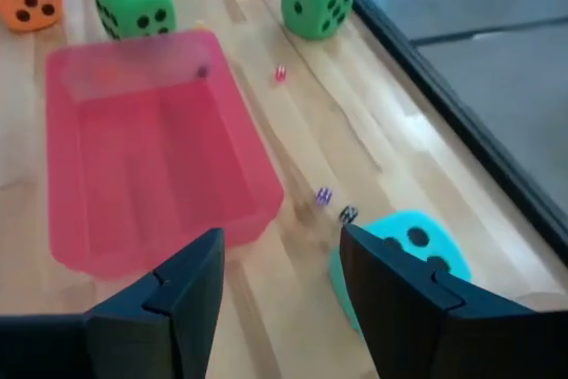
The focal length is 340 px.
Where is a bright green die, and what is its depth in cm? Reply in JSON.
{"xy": [130, 17], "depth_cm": 41.7}
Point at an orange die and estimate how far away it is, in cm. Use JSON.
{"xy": [31, 17], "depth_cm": 46.1}
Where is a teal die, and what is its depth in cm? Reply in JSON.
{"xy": [407, 230], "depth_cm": 26.6}
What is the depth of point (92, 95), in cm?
41.1
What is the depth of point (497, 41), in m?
2.15
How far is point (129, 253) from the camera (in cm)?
28.4
